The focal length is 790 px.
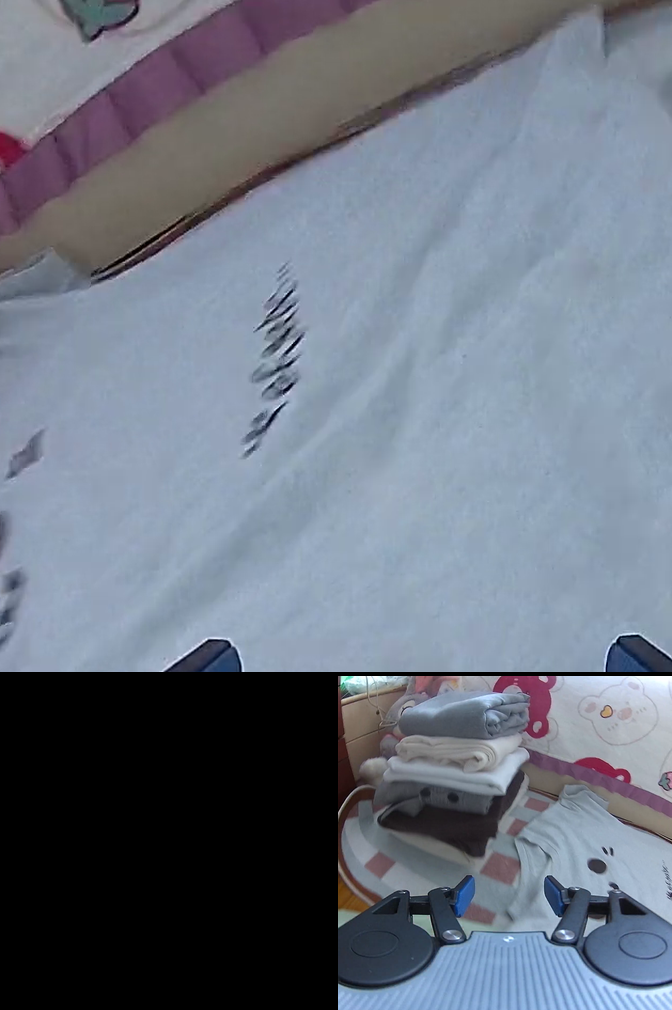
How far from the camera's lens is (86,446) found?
469 millimetres

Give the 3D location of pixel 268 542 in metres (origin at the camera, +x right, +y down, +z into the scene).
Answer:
(-0.029, 0.086, 0.328)

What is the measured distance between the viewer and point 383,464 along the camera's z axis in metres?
0.32

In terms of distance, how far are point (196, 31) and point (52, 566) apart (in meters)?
0.36

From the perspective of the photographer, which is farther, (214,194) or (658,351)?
(214,194)

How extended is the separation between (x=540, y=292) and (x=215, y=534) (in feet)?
0.59

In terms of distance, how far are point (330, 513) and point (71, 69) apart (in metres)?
0.39

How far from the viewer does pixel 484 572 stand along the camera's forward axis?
10.21 inches

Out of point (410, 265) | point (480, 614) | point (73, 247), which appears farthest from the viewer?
point (73, 247)

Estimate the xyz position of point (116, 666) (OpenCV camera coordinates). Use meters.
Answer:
(-0.102, 0.144, 0.328)

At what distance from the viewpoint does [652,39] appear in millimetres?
450

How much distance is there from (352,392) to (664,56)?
0.28m

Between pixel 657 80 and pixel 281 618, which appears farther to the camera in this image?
pixel 657 80

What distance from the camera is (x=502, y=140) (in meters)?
0.45

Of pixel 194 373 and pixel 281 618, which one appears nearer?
pixel 281 618

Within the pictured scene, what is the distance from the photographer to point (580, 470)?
26.6 cm

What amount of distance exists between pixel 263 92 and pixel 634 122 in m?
0.27

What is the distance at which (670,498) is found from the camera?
23.9 centimetres

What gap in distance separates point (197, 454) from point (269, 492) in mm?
64

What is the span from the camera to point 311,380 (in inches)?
15.20

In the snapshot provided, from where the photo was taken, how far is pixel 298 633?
0.28m

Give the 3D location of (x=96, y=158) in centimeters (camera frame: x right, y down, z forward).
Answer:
(-18.2, -13.9, 58.4)

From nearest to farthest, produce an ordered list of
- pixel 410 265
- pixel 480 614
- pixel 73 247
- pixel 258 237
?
pixel 480 614 < pixel 410 265 < pixel 258 237 < pixel 73 247
